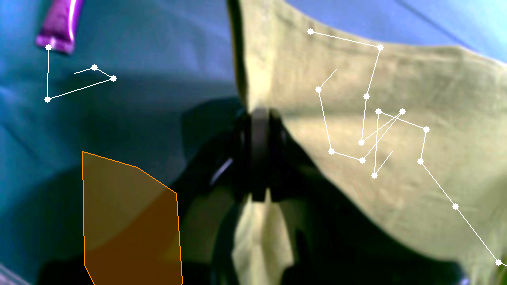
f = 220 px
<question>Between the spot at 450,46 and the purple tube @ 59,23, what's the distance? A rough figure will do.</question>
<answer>It comes to 30 cm.</answer>
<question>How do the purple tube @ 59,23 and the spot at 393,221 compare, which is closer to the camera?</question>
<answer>That would be the purple tube @ 59,23.</answer>
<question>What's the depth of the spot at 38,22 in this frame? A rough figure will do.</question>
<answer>The spot at 38,22 sits about 14 cm away.</answer>
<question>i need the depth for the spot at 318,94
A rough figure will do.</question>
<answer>Somewhere near 16 cm.</answer>
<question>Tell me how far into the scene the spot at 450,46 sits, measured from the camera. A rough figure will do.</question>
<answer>It's roughly 18 cm from the lens.</answer>
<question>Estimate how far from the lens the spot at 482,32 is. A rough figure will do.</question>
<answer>Around 20 cm.</answer>
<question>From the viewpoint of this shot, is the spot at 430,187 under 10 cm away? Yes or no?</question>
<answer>No</answer>
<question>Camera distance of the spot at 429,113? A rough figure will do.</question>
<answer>Its depth is about 18 cm.</answer>
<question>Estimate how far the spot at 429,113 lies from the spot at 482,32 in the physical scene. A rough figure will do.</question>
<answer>My estimate is 11 cm.</answer>
